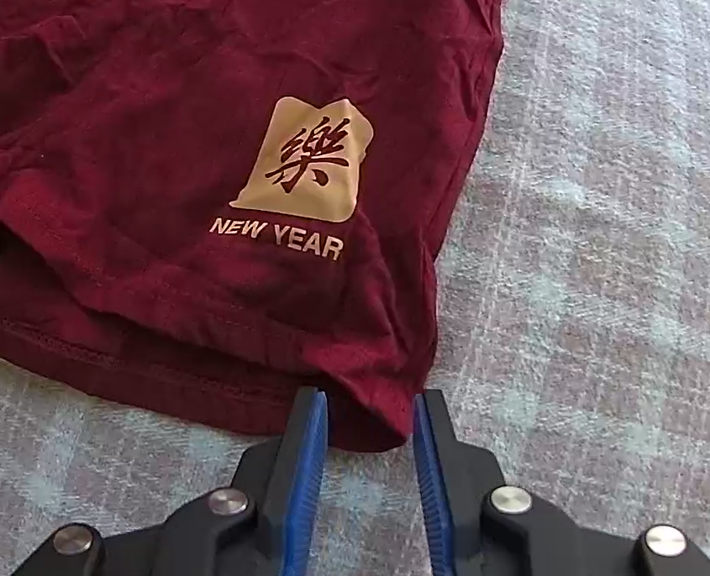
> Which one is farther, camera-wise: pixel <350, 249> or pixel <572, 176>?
Pixel <572, 176>
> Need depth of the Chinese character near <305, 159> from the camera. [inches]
5.8 inches
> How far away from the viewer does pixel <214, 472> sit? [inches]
5.4 inches
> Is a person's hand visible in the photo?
No, there is no hand in view.
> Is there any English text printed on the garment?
Yes, the words "NEW YEAR" are printed on it.
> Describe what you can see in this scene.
A dark red piece of clothing with a gold printed design lies on a pale plaid fabric surface. Two black gripper fingers with blue inner pads reach in from the bottom, on either side of a lower corner of the garment.
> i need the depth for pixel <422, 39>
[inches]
6.3 inches
